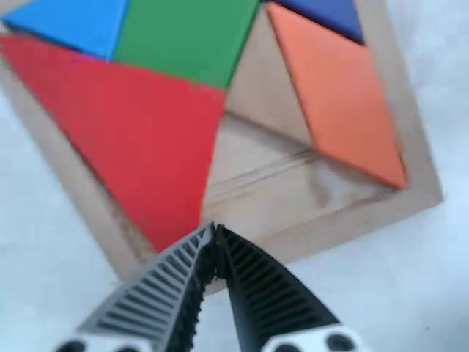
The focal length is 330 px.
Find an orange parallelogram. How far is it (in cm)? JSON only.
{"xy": [341, 103], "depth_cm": 10.7}
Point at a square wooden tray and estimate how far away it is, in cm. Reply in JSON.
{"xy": [418, 192], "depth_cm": 11.6}
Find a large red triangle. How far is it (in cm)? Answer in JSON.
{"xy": [146, 140], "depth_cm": 11.3}
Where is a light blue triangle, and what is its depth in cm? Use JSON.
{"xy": [77, 23], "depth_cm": 9.9}
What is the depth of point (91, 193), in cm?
11.7
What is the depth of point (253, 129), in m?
0.114
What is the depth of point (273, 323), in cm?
8.1
